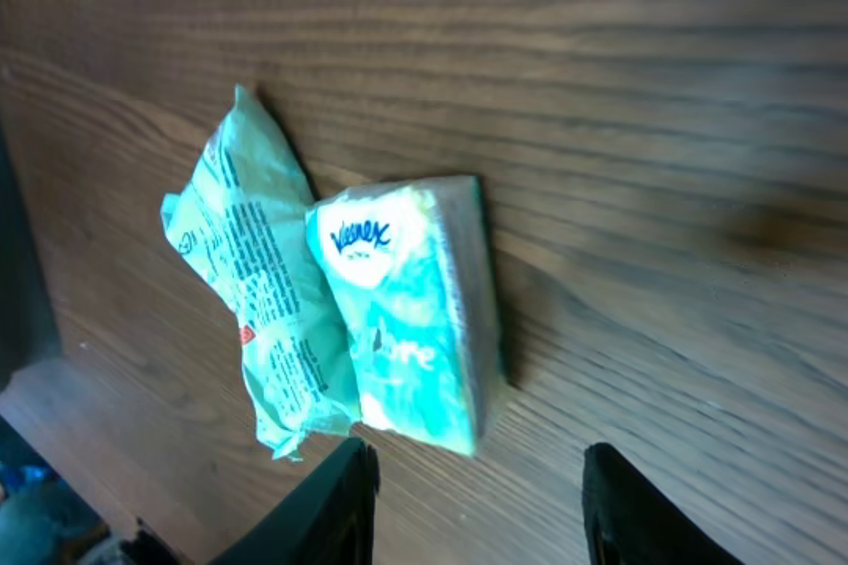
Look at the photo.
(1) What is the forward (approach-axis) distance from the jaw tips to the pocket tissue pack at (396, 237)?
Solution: Estimated 52 mm.
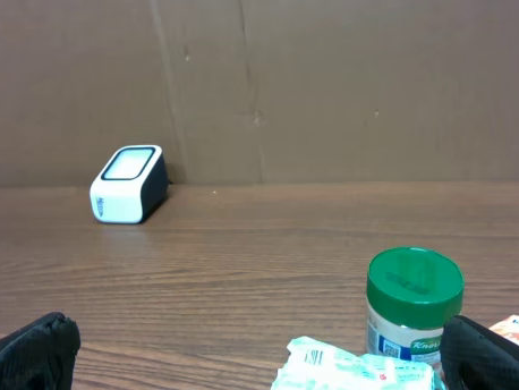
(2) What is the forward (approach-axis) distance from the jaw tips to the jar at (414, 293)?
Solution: Estimated 127 mm.
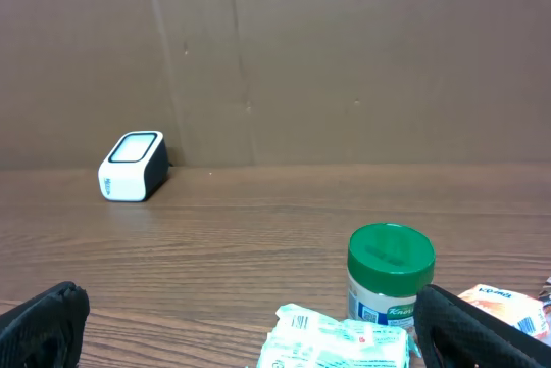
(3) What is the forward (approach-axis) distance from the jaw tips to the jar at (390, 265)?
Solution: Estimated 126 mm.
